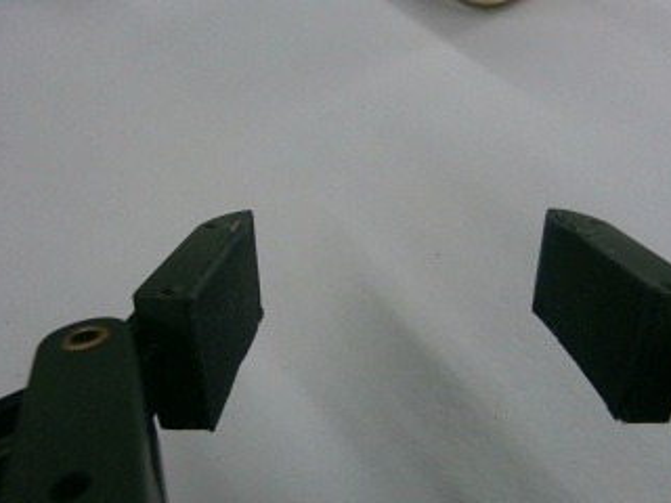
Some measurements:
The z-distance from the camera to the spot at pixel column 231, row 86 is 21 centimetres.
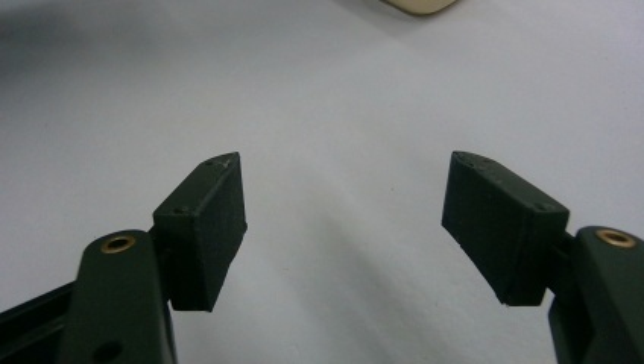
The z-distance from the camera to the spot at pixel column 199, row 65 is 22 centimetres.
